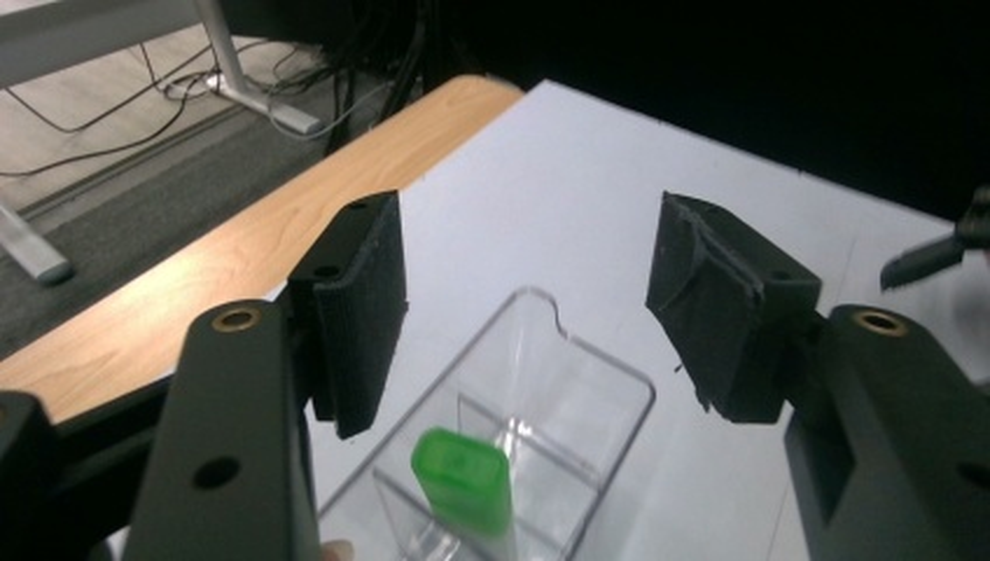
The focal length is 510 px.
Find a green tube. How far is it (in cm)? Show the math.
Position in the image: (465, 478)
Edges: (411, 460), (511, 500)
Span in the image = √((511 − 411)² + (500 − 460)²) = 108 px
True span ≈ 3.0 cm
Distance from the camera = focal length × true span ÷ span in the image = 510 × 3.0 ÷ 108 = 14.2 cm
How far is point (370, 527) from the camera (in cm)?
15.8
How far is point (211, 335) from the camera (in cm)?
7.3
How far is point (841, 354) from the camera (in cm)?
7.1
